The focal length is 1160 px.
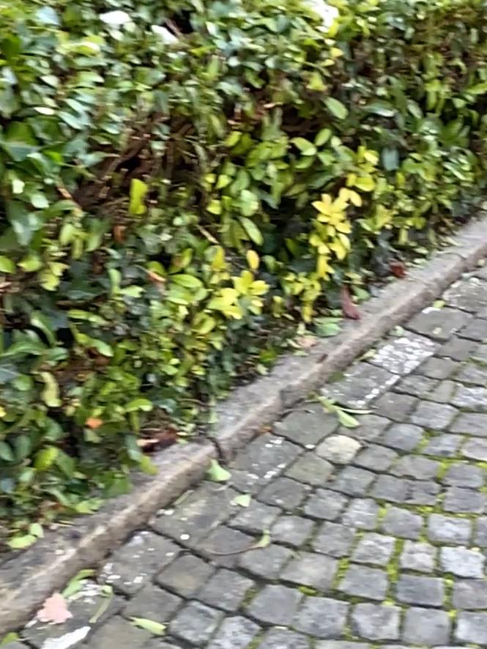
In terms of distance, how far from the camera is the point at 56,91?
2.34 meters

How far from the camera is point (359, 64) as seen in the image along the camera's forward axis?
3.13 metres

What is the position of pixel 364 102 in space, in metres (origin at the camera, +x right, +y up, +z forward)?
(0.33, 0.61, 3.17)

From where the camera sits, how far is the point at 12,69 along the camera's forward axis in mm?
2253

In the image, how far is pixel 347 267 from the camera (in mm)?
3174

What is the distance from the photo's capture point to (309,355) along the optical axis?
302 centimetres

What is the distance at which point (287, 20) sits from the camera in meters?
2.83

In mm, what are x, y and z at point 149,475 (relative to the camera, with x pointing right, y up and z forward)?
(-205, -332, 2552)

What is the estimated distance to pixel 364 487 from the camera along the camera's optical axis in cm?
255

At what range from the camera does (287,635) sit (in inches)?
85.2

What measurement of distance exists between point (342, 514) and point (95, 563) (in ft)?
1.73

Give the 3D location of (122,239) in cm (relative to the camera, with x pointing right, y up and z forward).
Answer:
(-26, 18, 251)

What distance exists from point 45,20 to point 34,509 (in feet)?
3.30

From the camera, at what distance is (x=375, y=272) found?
3.33 meters
